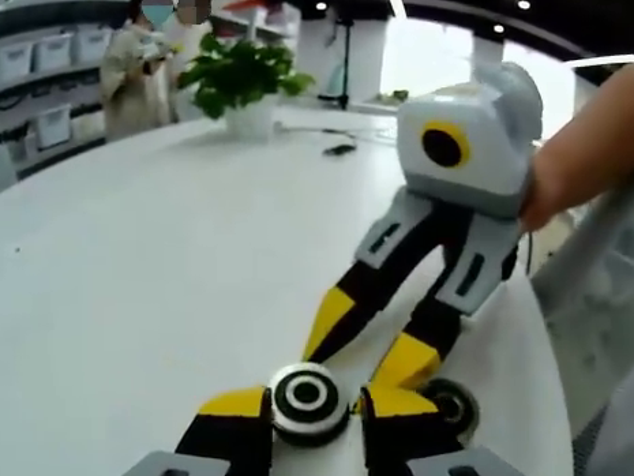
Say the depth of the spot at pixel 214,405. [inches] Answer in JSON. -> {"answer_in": 3.1}
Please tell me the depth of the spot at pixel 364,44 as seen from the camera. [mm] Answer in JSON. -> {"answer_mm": 4062}
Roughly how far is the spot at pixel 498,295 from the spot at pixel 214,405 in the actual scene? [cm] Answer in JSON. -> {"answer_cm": 25.1}
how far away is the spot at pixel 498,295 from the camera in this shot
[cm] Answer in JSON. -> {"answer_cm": 22.8}
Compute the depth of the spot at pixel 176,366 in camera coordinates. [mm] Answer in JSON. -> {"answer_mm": 150}
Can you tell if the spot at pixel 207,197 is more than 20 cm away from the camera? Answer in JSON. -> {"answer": true}
